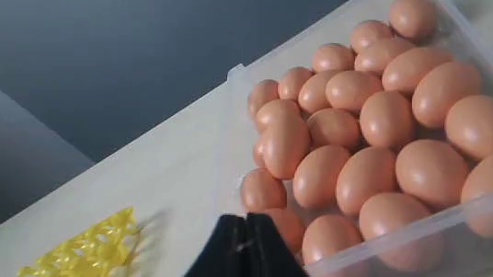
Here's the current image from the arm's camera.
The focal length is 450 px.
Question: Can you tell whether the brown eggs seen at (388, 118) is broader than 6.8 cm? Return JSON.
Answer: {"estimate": false}

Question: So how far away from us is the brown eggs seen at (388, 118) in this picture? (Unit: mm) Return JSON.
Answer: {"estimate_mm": 347}

